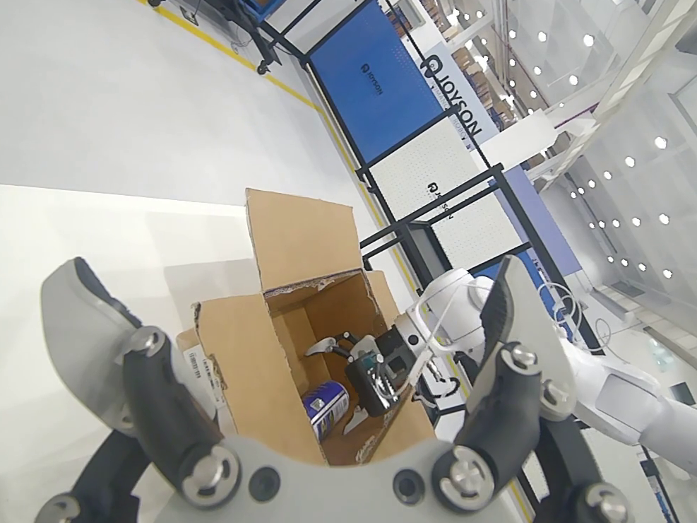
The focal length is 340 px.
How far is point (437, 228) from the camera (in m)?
3.261
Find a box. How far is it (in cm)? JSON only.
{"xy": [271, 355], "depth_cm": 33.9}
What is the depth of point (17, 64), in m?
1.087
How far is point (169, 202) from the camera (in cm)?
53.9
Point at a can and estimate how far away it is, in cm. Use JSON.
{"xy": [328, 402], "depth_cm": 53.1}
